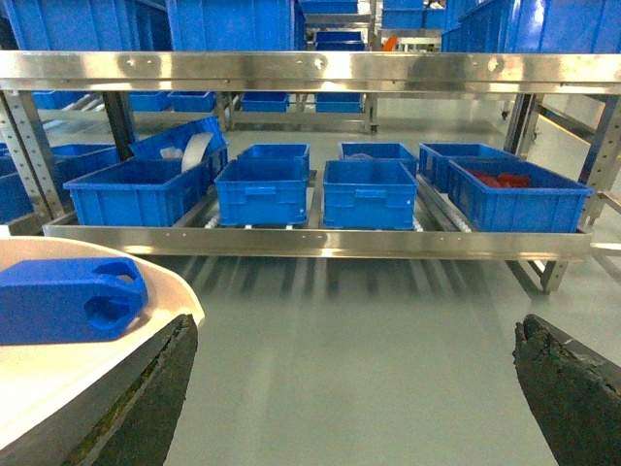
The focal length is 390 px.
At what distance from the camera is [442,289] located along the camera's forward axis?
1620mm

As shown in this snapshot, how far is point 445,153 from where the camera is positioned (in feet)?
6.635

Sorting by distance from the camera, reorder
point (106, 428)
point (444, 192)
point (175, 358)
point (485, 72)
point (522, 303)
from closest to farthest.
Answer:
point (106, 428) → point (175, 358) → point (485, 72) → point (522, 303) → point (444, 192)

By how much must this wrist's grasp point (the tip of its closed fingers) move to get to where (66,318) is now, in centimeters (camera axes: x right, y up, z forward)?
(-17.5, -2.8, 15.3)

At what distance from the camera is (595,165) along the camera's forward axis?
1361 mm

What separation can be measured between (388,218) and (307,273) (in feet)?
1.723

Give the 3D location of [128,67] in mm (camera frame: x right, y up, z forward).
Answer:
(-517, 477, 1054)

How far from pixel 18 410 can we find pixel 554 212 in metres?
1.478

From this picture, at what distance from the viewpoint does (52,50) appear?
1.094 metres

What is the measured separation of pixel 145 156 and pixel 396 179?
1129 millimetres

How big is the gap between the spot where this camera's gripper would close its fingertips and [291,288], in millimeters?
1542

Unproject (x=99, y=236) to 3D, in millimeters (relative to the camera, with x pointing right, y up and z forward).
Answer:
(-759, 18, 1344)

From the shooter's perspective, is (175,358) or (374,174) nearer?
(175,358)

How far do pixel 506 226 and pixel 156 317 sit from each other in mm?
1316

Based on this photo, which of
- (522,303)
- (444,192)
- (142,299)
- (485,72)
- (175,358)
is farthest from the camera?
(444,192)

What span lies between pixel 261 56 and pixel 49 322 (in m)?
0.941

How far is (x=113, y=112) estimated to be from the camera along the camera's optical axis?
73.14 inches

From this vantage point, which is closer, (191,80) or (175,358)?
(175,358)

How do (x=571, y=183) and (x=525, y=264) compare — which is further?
(x=525, y=264)

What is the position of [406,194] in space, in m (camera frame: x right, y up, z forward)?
(0.300, 0.159, 1.315)

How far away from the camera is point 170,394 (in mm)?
89

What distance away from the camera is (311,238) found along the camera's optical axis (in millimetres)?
1331

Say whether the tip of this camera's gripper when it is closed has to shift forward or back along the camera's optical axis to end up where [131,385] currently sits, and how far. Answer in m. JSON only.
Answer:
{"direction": "back", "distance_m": 0.028}

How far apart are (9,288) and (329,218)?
1148mm

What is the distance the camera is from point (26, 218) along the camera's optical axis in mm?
1423

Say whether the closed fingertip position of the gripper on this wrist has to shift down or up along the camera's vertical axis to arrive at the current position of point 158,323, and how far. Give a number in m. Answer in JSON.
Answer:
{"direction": "down", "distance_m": 0.036}

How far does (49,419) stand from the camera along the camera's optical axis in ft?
0.213
